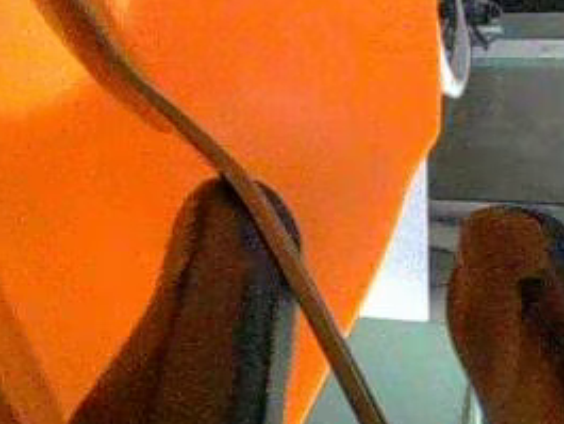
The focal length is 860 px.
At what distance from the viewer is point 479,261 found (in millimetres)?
91

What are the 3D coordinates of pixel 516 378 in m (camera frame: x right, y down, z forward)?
(0.021, 0.015, 0.079)

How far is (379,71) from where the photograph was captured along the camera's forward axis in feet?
0.721

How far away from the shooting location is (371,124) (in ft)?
0.707

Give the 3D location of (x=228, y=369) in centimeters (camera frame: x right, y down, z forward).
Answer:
(-0.4, 1.2, 6.7)

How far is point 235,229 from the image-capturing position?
84mm

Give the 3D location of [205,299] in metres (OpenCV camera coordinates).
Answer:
(-0.006, 0.007, 0.073)

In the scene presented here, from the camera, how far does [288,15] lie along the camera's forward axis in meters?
0.217

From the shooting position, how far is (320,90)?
0.216m

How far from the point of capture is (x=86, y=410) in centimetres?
6.6

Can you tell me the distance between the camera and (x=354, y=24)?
220 mm

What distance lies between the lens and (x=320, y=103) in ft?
0.707
